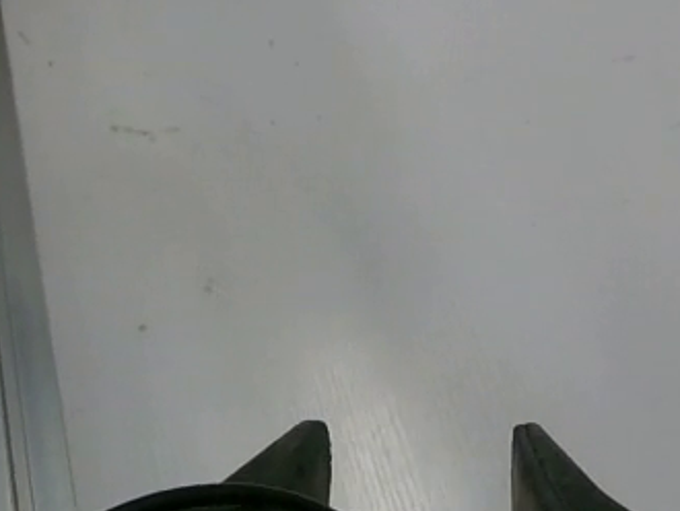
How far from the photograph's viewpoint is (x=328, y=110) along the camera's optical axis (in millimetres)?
512

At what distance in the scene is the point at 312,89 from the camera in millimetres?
523

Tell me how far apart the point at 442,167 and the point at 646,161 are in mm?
122

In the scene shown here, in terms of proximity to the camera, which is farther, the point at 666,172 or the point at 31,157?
the point at 31,157

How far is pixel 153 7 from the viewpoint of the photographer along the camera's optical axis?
1.908 feet

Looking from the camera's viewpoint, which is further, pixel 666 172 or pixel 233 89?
pixel 233 89

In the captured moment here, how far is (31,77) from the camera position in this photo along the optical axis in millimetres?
548

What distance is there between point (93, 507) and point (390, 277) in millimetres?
183

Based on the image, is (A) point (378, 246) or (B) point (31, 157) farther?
(B) point (31, 157)

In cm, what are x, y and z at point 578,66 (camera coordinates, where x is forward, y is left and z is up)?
(52.0, -15.4, 12.2)

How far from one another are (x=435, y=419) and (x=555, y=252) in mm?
120

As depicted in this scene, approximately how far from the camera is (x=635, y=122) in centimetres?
48.8

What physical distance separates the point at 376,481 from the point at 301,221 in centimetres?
15.9

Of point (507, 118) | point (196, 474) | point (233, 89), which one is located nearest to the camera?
point (196, 474)

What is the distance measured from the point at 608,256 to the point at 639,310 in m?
0.037

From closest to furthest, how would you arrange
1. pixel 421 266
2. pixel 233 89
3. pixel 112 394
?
pixel 112 394 < pixel 421 266 < pixel 233 89

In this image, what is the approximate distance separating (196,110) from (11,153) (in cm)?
11.1

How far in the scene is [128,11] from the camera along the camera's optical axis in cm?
58.0

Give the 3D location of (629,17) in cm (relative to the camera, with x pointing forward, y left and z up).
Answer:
(54.4, -19.7, 16.2)

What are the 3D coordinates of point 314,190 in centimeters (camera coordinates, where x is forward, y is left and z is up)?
(47.5, 1.3, 3.6)

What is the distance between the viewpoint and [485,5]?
1.839 feet

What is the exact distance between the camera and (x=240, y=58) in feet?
1.788

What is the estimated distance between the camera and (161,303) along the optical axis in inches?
17.25
